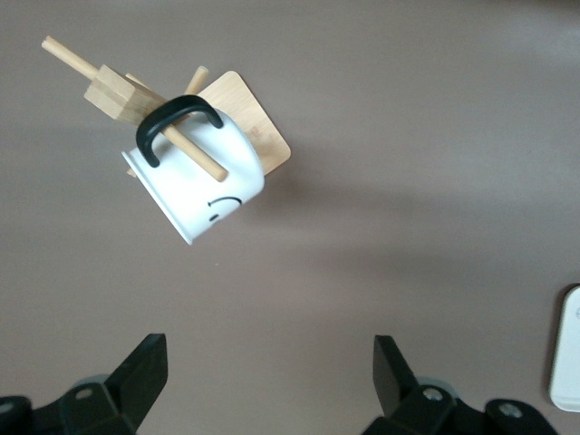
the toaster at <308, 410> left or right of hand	no toaster in this image
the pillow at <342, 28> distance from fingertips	no pillow in this image
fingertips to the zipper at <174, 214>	no zipper in this image
alignment offset from the gripper axis to the cup at <196, 177>	left 6.5 cm / up 8.7 cm
